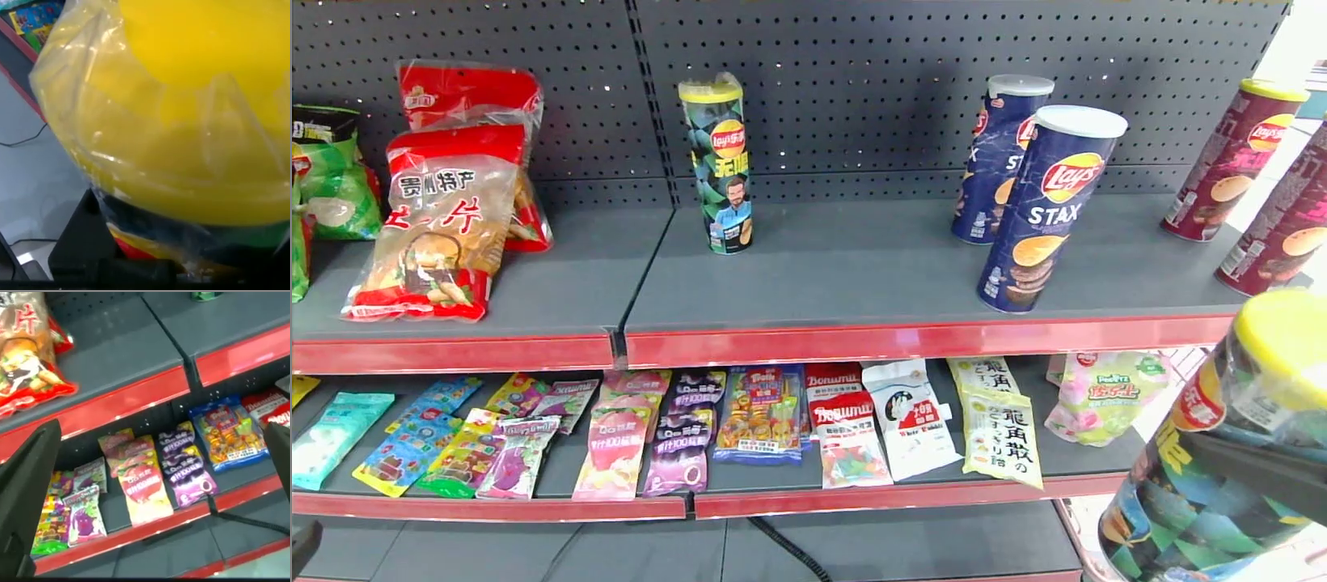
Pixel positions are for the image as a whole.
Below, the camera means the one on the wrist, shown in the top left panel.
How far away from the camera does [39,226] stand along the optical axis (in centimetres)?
116.9

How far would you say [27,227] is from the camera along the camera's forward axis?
1.169 m

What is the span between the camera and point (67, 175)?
1268 mm

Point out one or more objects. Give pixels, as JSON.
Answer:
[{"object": "chip can", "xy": [226, 121]}, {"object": "yellow lid", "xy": [241, 48]}]

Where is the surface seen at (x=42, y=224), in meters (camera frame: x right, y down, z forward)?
(-0.443, 0.344, 1.174)

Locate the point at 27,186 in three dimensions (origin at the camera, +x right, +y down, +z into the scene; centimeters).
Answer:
(-54.3, 19.2, 125.6)

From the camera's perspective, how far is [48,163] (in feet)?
4.263

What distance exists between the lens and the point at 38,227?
1.167 metres

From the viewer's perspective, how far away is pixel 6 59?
1.456m

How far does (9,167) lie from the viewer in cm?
130.2

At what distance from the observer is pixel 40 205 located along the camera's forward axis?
1212 millimetres
